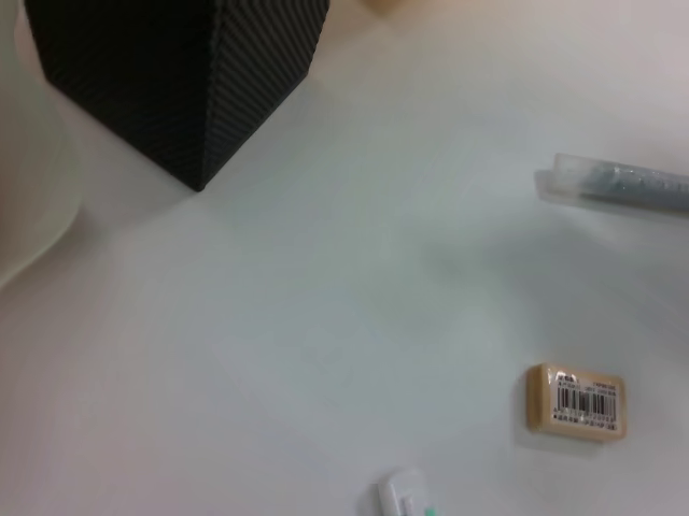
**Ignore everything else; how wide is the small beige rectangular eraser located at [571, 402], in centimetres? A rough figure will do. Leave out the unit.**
2

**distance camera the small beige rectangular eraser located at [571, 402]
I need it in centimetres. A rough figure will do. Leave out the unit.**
23

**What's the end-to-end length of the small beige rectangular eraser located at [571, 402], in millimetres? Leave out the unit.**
34

